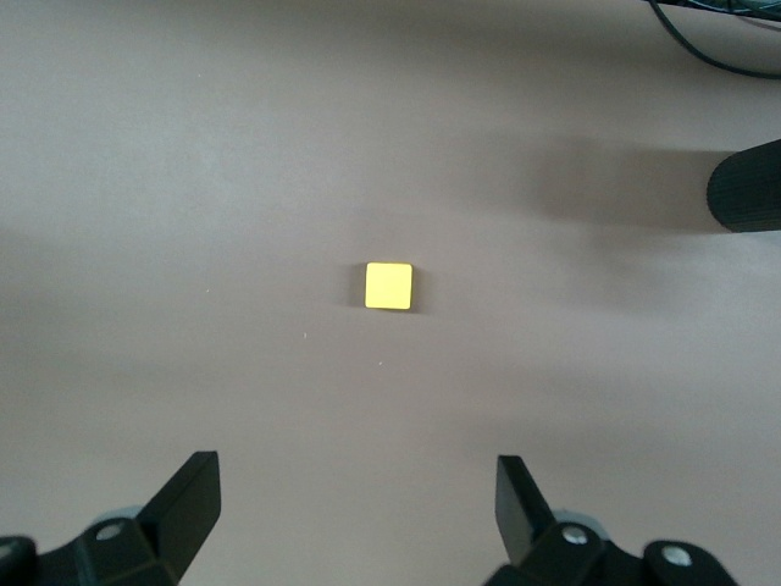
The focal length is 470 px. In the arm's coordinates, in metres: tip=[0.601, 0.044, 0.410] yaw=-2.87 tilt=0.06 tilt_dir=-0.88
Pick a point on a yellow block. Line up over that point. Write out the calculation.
Yellow block: pixel (391, 285)
Where the gripper would land: (390, 323)
Error right in the image: about 0.003 m
Error up in the image: about 0.049 m
Image right, in the arm's axes = (cos(yaw), sin(yaw)) = (cos(-2.87), sin(-2.87)) = (-0.963, -0.268)
Image up, in the arm's axes = (-sin(yaw), cos(yaw)) = (0.268, -0.963)
Move = error right * image right + error up * image up = 0.003 * (-0.963, -0.268) + 0.049 * (0.268, -0.963) = (0.010, -0.048) m
New position = tip + move = (0.601, 0.044) + (0.010, -0.048) = (0.611, -0.004) m
Length of the move = sqrt(0.010^2 + (-0.048)^2) = 0.049 m
Already lined up (within 0.02 m)? 0.049 >= 0.02, so no
